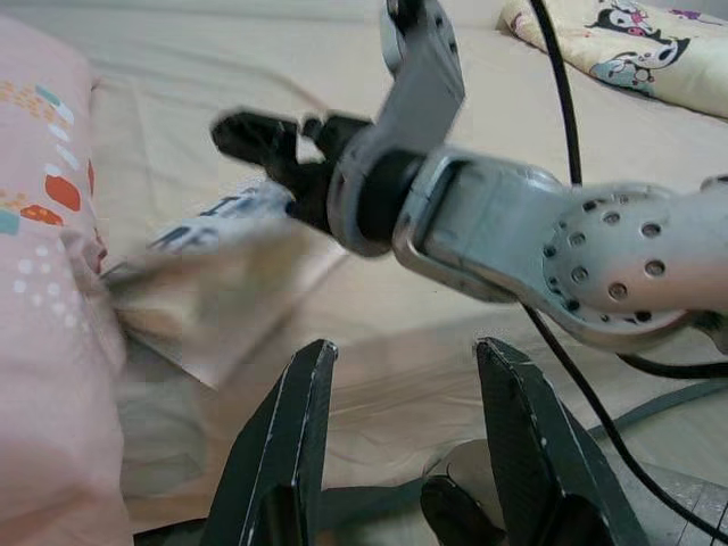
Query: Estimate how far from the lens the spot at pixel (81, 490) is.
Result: 23.8 cm
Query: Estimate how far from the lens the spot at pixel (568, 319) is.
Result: 16.4 cm
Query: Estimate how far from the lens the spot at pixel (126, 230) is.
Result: 42.4 cm
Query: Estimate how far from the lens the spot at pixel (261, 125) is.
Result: 23.2 cm
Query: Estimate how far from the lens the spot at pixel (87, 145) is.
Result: 42.6 cm
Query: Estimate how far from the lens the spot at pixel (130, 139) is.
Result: 54.6 cm
